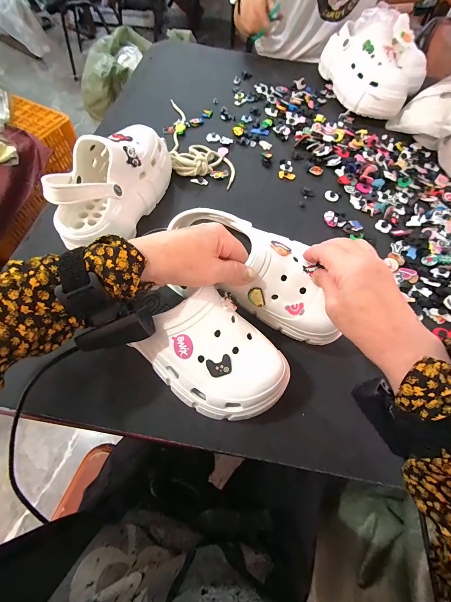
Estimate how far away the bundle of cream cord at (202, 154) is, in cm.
56.7
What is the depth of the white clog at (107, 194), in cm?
41.5
